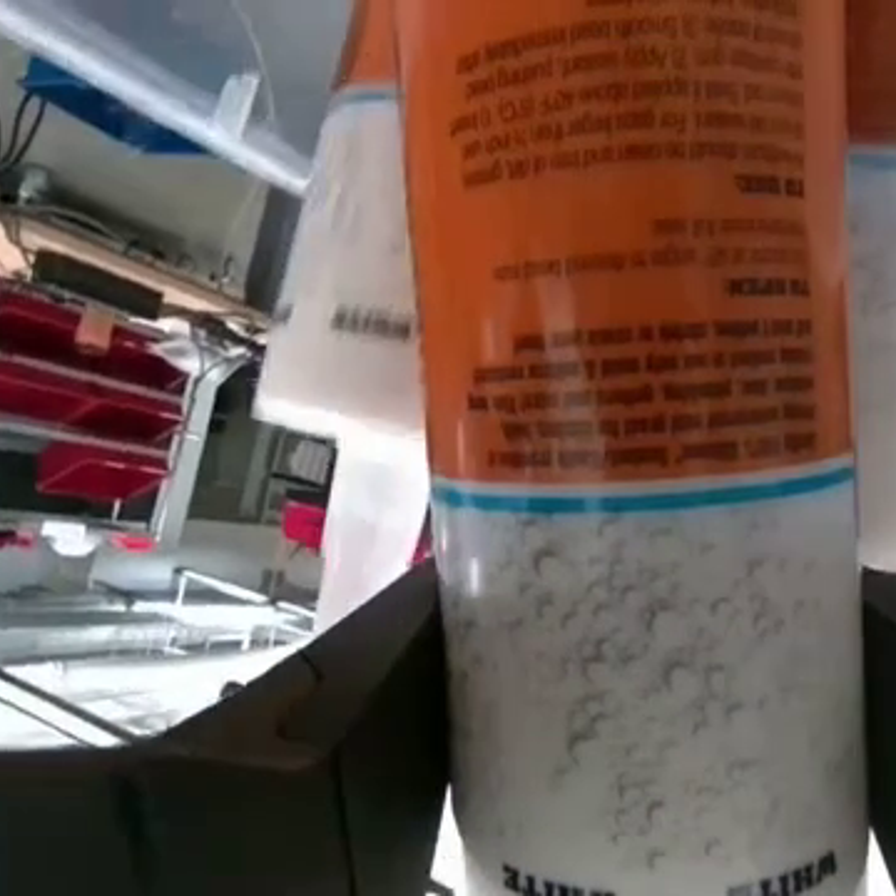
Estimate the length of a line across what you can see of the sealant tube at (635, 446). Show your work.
Actual span ≈ 4.2 cm
Edge pixels: (432, 452), (850, 440)
Apparent span = √((850 - 432)² + (452 - 440)²) = 418 px
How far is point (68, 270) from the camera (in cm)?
165.3
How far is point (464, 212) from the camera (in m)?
0.076
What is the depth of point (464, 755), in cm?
8.4
